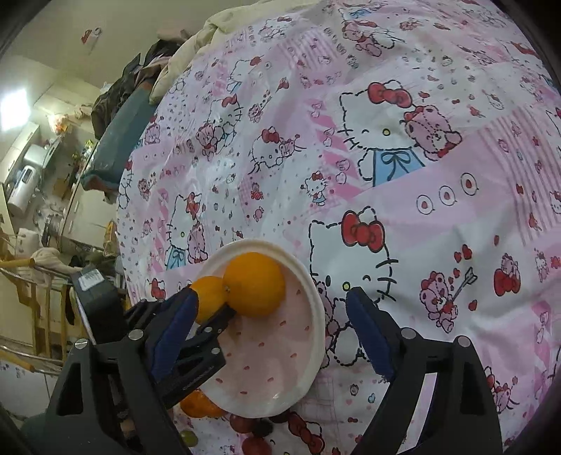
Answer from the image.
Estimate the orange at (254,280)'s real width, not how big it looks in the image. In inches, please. 2.1
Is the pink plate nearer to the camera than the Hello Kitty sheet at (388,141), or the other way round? Hello Kitty sheet
